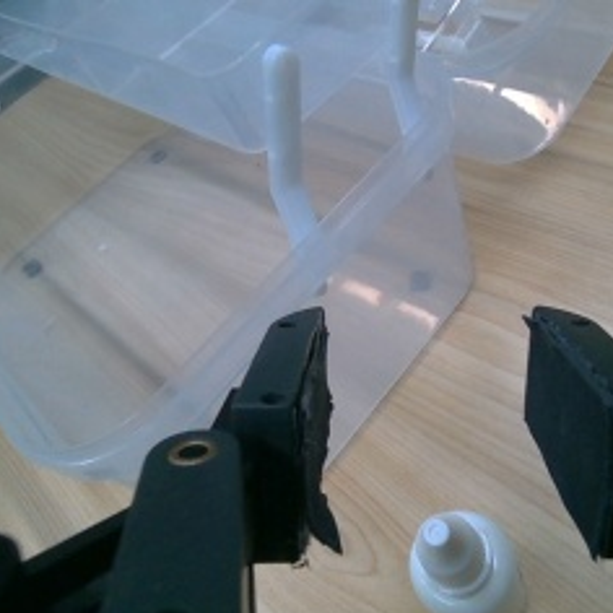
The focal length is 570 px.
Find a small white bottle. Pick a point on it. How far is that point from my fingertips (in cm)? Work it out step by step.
Where the fingertips would meet: pixel (425, 344), depth ≈ 11.2 cm
Small white bottle: pixel (463, 564), depth ≈ 13.8 cm
Forward = object depth − fingertip depth = 13.8 − 11.2 = 2.6 cm
Right of the fingertips ≈ 1.1 cm
Down from the fingertips ≈ 5.6 cm
Total distance = √(forward² + right² + down²) = √(2.6² + 1.1² + 5.6²) = 6.3 cm
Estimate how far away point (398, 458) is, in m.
0.237
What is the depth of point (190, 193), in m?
0.384
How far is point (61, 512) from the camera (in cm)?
26.6
